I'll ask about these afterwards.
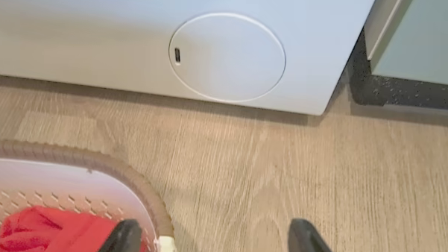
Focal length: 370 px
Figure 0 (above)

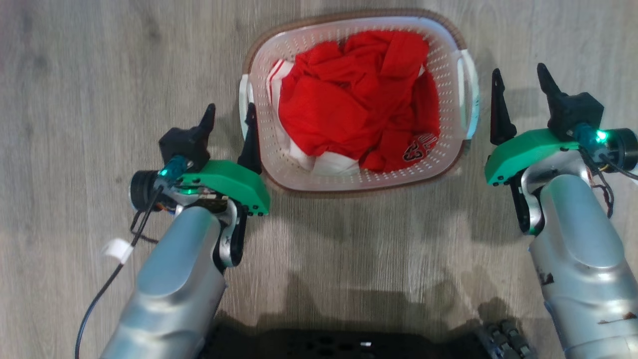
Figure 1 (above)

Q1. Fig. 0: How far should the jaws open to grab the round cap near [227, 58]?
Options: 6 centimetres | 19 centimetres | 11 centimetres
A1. 11 centimetres

